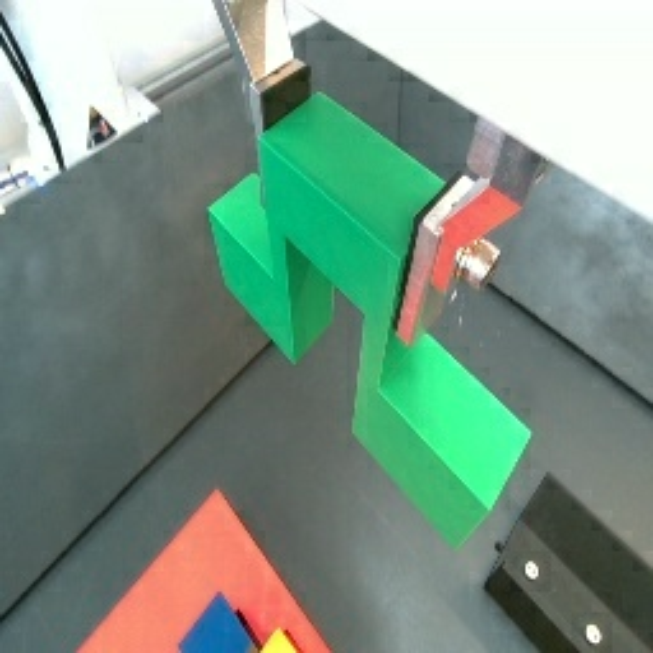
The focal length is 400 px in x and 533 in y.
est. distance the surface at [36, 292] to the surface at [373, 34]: 13.9 in.
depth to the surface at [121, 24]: 27.4 in.
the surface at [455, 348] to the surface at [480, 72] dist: 15.9 in.
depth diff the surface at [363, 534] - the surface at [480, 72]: 11.3 in.
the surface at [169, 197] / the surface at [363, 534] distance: 11.7 in.
